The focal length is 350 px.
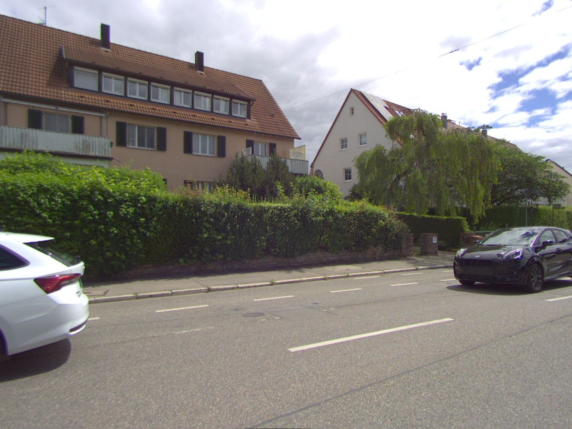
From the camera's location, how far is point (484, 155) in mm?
15065

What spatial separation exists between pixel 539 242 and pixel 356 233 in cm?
617

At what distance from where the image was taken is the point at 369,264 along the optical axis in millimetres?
12711

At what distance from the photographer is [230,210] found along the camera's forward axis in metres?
10.7

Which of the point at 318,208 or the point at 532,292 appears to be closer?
the point at 532,292

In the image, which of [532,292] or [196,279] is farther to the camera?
[196,279]

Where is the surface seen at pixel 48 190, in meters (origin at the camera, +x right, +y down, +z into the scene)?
(-5.55, -0.53, 8.11)

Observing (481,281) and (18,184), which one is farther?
(481,281)

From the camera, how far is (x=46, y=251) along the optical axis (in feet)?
12.0

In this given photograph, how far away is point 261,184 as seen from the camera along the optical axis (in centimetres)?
1631

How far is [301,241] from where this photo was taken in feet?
40.8

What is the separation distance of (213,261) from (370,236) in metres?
6.53

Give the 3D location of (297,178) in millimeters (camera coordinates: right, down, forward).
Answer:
(605, -1874, 19082)

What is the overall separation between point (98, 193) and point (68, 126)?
11612 mm

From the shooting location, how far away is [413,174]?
52.0ft

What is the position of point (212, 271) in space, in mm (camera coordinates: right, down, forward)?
(-2206, 1645, 10495)

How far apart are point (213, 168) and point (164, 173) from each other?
10.2 ft

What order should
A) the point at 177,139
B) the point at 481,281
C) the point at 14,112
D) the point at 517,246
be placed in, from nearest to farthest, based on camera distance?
the point at 517,246
the point at 481,281
the point at 14,112
the point at 177,139

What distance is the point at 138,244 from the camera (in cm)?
918

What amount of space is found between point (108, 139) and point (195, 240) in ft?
38.7

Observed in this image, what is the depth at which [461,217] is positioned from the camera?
20155 mm

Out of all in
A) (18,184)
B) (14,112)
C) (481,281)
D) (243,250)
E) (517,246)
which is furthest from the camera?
(14,112)

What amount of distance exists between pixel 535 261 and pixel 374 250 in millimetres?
6614
